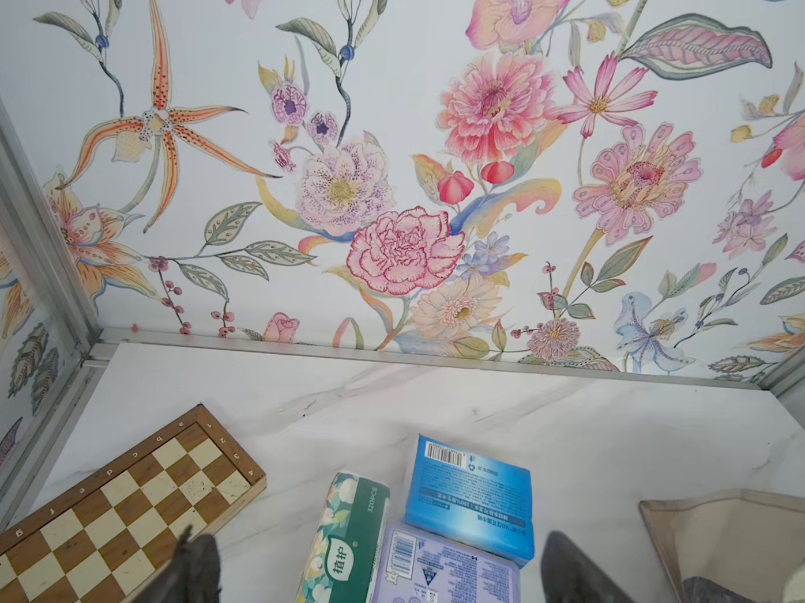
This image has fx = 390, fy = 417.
How far are the fingers' ends from the wooden chessboard at 93,538? Report lengths in inches.
Answer: 15.1
Estimate the vertical offset, in the gripper frame, from the end-effector axis to the green-white pack at 340,575. Report lengths in inches. Use signs: + is down.
Answer: 8.3
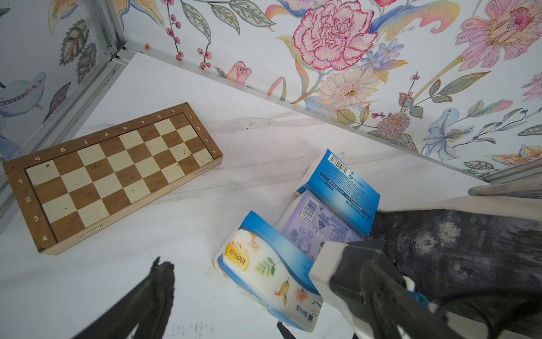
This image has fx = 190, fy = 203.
How far are the fingers' ends from the chessboard at 117,164? Report lengths in inches.
Answer: 11.1
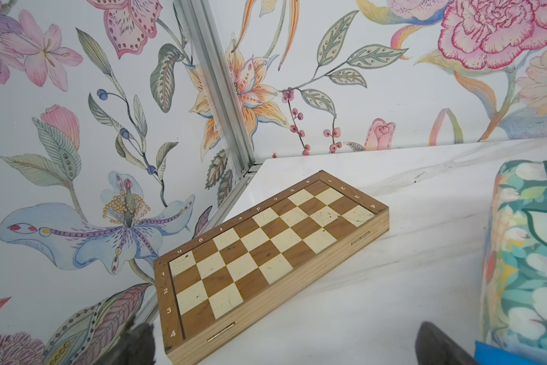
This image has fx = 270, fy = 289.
How far are the fingers' ends from the wooden chessboard at 271,252? Report lengths in inches.
Answer: 6.7
